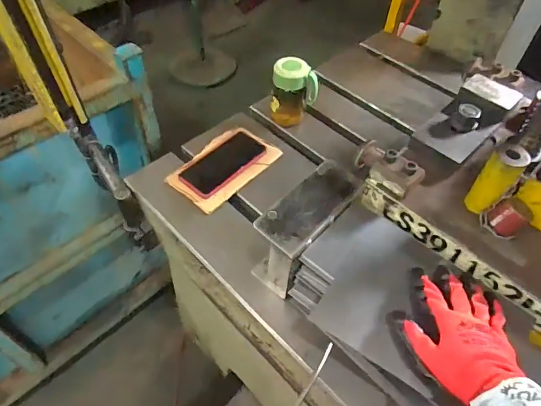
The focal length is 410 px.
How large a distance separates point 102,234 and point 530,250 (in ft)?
3.512

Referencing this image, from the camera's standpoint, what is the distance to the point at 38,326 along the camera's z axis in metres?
1.257

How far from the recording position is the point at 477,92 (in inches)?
24.90

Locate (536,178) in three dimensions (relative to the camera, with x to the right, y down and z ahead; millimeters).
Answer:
(332, -31, 510)

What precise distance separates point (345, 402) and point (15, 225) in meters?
0.889

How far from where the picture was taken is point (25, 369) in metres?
1.327

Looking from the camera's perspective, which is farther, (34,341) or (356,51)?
(34,341)

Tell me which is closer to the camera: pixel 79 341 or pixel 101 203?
pixel 101 203

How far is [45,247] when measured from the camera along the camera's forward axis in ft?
3.624

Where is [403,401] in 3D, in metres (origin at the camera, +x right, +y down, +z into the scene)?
(0.163, 0.243, 0.501)

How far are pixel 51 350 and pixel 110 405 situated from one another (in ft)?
1.020

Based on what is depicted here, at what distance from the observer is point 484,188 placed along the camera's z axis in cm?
52.8

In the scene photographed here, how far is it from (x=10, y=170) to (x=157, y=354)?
0.908 m

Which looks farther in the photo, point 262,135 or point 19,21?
point 262,135

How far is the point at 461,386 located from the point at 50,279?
1115 mm

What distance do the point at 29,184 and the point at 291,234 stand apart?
74.6 centimetres

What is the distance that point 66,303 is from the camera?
1297mm

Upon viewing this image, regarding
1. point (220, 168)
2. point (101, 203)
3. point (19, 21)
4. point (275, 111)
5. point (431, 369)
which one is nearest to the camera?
point (431, 369)

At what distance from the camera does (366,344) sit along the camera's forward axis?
448 millimetres

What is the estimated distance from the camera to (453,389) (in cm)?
37.3

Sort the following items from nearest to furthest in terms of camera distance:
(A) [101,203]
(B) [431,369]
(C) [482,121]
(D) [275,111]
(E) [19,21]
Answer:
(B) [431,369], (E) [19,21], (C) [482,121], (D) [275,111], (A) [101,203]

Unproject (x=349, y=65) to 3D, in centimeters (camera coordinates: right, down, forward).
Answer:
(19.5, -33.8, 100.9)

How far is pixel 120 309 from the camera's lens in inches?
59.42
